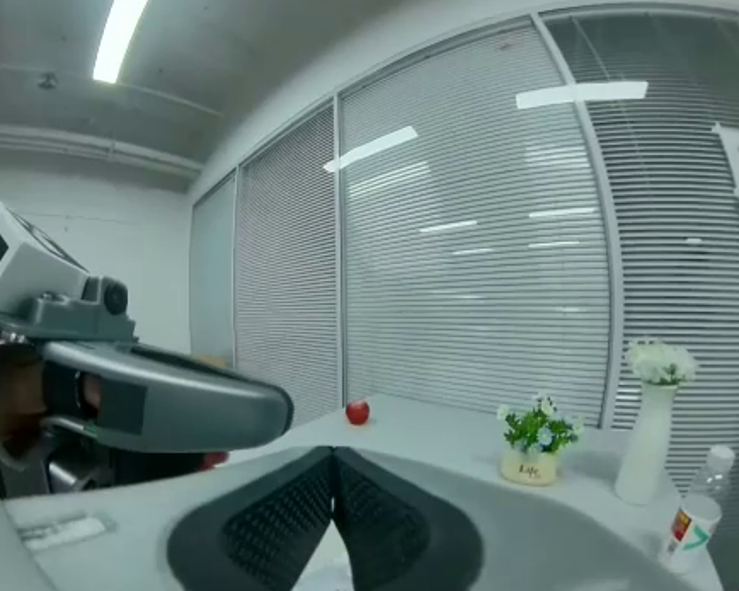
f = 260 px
Along the camera's viewing axis, pixel (310, 120) is 1.54 m out.
The depth of pixel (169, 334) exceeds that of pixel (298, 222) by 0.84 m.
How much farther pixel (259, 322) is than pixel (547, 212) from the camera: 0.87 m.
